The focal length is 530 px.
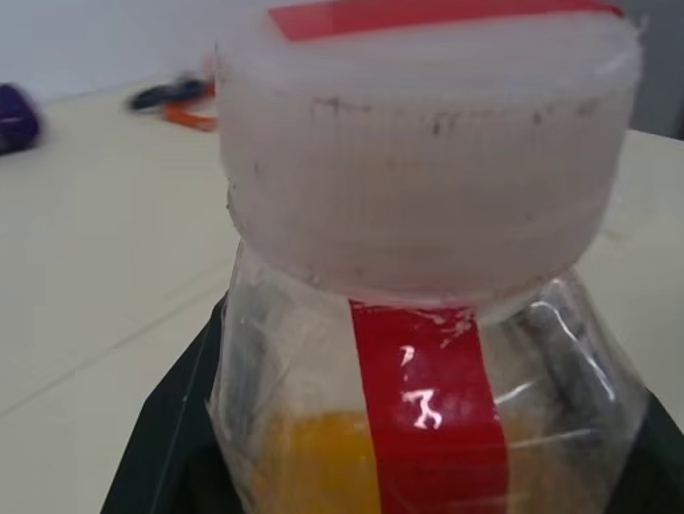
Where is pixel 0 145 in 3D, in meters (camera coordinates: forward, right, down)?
(0.434, -0.287, -0.094)

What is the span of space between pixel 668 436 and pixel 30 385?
0.837 ft

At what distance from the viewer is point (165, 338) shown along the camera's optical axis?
271 millimetres

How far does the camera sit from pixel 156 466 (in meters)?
0.060

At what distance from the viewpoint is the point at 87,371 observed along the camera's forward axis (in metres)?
0.250

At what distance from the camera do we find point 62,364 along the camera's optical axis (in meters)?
0.252

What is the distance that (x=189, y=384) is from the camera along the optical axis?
0.226ft

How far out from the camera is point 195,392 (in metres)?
0.068

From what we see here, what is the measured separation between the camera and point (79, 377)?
246mm

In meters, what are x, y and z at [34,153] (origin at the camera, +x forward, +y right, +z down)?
(0.457, -0.271, -0.091)

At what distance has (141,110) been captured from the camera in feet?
1.849

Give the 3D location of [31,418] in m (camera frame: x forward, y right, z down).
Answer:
(0.226, -0.134, 0.069)

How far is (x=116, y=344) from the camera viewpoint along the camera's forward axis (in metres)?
0.265
